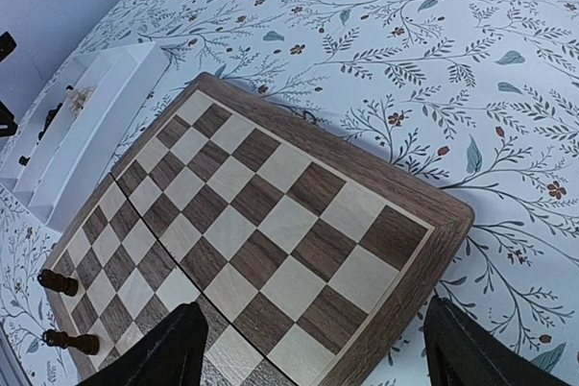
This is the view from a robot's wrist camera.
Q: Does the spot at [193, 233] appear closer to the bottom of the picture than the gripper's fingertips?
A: No.
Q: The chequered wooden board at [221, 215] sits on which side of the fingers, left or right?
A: Left.
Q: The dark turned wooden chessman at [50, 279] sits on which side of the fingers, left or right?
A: Left.
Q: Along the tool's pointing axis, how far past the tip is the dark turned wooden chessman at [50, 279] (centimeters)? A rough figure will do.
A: 8 centimeters.
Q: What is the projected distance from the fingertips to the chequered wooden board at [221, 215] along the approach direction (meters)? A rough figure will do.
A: 0.12 meters.
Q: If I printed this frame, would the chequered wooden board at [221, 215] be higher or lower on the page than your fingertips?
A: Higher.
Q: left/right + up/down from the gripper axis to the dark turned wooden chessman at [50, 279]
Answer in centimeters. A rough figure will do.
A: 22 centimeters left, 9 centimeters down.
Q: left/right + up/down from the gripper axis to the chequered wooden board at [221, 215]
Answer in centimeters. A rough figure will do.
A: 6 centimeters left, 5 centimeters down.
